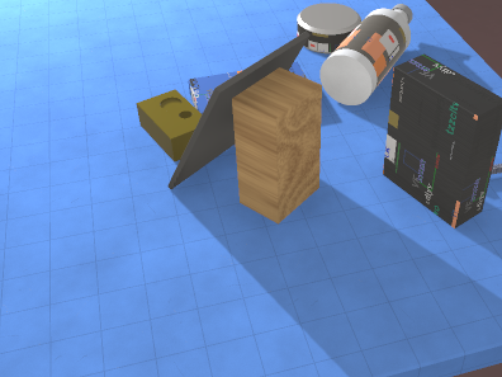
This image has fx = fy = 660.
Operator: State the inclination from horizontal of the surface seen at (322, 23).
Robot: 2 degrees
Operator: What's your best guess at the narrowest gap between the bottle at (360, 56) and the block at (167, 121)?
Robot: 5.9 in
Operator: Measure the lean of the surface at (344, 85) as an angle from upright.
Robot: 0 degrees
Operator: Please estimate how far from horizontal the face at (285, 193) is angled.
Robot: 90 degrees
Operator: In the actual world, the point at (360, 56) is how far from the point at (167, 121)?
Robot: 8.8 in
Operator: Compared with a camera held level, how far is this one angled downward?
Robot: 41 degrees
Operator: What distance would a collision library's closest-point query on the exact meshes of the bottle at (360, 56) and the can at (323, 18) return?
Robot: 0.3 in
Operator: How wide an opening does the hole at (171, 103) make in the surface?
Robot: 0.9 in
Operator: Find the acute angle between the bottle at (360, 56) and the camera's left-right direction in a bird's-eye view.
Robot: 60 degrees
